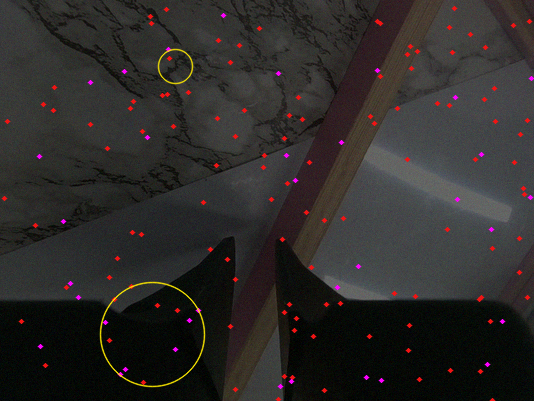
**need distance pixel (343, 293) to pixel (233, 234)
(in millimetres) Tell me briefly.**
Estimated: 100 mm.

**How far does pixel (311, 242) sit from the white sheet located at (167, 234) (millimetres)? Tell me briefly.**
Roughly 67 mm.

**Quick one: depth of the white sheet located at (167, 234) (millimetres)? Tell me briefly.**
Estimated at 142 mm.

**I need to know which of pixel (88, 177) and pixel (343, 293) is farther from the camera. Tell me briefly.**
Looks like pixel (343, 293).

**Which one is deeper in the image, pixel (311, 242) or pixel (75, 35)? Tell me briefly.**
Pixel (311, 242) is the more distant one.

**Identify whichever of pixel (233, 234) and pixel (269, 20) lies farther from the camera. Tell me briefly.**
It's pixel (233, 234).

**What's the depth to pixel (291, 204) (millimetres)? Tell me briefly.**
Approximately 160 mm.

